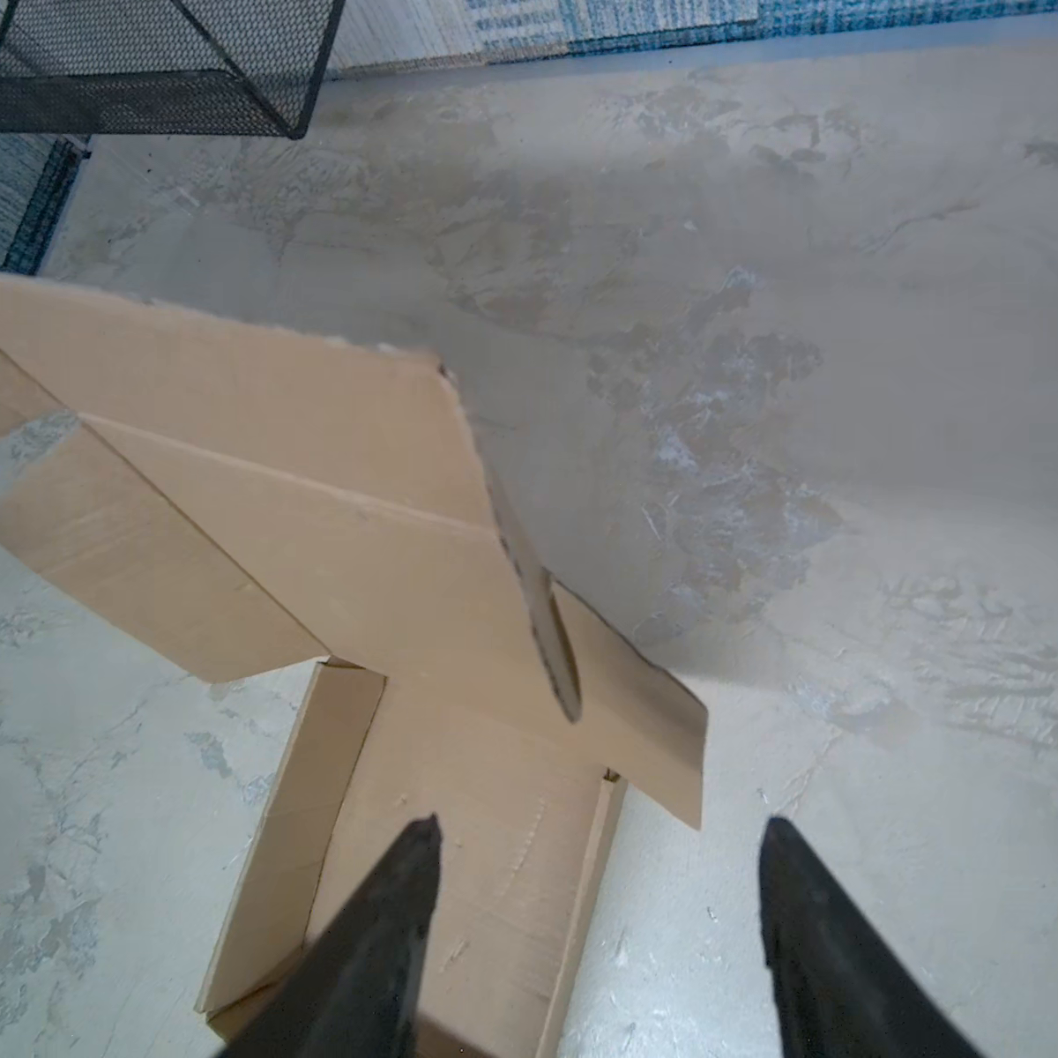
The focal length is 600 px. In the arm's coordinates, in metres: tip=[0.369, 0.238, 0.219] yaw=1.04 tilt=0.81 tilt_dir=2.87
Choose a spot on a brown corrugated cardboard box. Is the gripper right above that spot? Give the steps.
Brown corrugated cardboard box: at (267, 512)
Spot straight below the gripper: (703, 768)
Gap right in the picture ~ -0.098 m
Gap up in the picture ~ 0.072 m
Picture right, in the arm's axes = (cos(yaw), sin(yaw)) = (cos(1.04), sin(1.04)) = (0.506, 0.862)
Picture up, in the arm's axes = (-sin(yaw), cos(yaw)) = (-0.862, 0.506)
Move = gap right * picture right + gap up * picture up = -0.098 * (0.506, 0.862) + 0.072 * (-0.862, 0.506) = (-0.112, -0.048) m
Target = tip + move = (0.369, 0.238) + (-0.112, -0.048) = (0.257, 0.190) m
Distance to move = sqrt((-0.112)**2 + (-0.048)**2) = 0.122 m
Lined up (within 0.02 m)? 0.122 >= 0.02, so no
